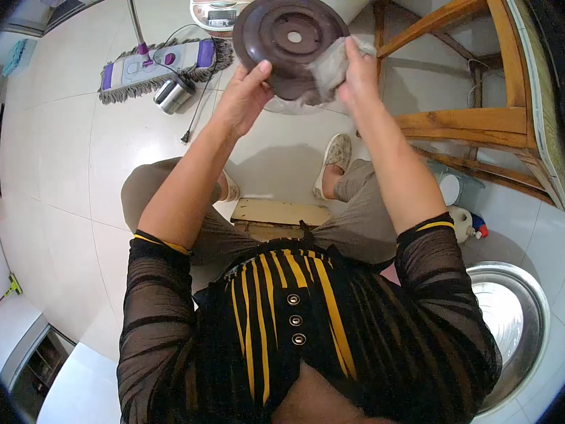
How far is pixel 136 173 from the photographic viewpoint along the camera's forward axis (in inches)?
12.46

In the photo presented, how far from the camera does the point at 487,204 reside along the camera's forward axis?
2.244ft

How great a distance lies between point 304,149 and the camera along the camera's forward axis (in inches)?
28.39

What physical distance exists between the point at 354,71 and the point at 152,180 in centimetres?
37.1

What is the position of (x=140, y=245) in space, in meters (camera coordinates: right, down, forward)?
(-0.199, 0.048, 0.252)

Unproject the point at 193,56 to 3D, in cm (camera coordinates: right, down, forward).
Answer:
(-30.6, -53.2, 55.2)

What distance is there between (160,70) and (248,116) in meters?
0.59

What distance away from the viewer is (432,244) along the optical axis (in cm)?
22.8

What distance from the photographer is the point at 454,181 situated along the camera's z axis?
666mm

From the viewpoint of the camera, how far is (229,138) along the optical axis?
27.9 centimetres

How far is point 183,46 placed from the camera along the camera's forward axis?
534 millimetres

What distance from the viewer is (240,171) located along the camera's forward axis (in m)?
0.75

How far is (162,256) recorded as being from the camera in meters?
0.26

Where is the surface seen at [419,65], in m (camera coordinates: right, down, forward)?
(0.562, -0.598, 0.600)
